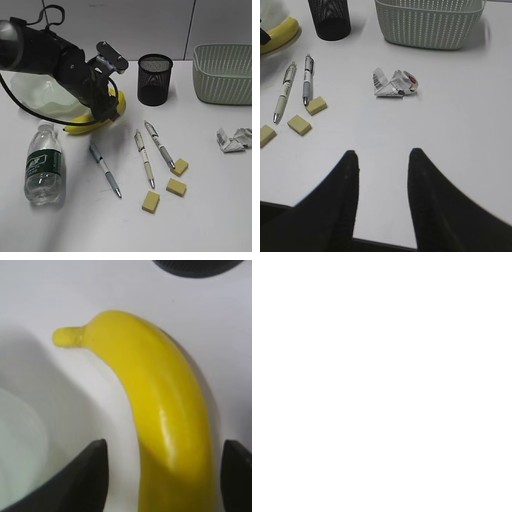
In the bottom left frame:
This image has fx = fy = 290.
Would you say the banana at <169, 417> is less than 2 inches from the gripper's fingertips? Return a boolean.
true
